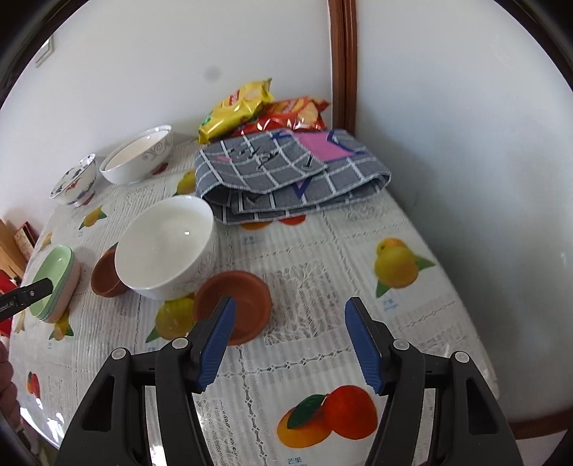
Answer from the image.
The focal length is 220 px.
The brown dish at [252, 304] closer than the point at [353, 59]?
=> Yep
So how far away from us is the white bowl at [168, 244] in this picture? In cm, please. Say it as you would aloud.
=> Twenty-four centimetres
What depth would a depth sensor at the camera report for the folded checked cloth at [287, 172]? In cm, please. Say it as you would aloud.
=> Twenty-nine centimetres
Which of the point at [266, 357] or the point at [366, 298] is the shorter distance from the camera?
=> The point at [266, 357]
